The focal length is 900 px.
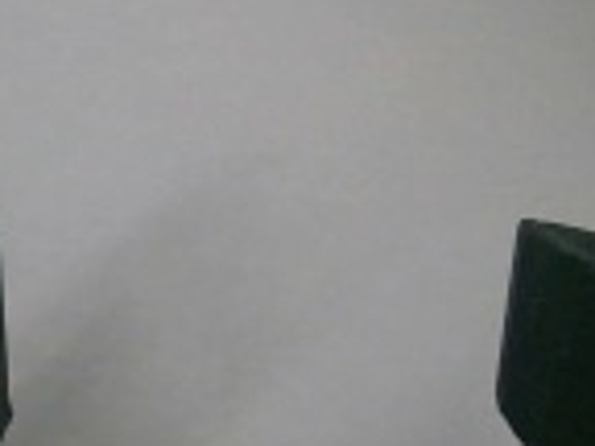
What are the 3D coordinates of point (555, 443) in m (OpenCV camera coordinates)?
(0.026, 0.023, 0.097)

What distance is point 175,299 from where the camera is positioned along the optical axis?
0.146 metres

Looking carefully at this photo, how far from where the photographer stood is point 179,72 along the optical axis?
16.6 cm

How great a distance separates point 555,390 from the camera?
0.317 feet

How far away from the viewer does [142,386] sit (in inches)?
5.43

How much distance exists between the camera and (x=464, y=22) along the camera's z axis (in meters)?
0.198

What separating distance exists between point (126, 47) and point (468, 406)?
8.8cm

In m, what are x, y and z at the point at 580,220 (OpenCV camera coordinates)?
(0.054, 0.000, 0.186)

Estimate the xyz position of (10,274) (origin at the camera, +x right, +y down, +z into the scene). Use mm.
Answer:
(-46, 8, 137)

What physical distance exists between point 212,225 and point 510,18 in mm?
88

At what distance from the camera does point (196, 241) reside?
15.2 cm

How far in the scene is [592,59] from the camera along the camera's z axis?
20.7 cm

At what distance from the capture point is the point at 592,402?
0.297 ft

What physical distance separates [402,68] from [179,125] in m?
0.050

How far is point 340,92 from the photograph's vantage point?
17.7 cm

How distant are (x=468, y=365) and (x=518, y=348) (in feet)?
0.189

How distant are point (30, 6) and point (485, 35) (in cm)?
9.5
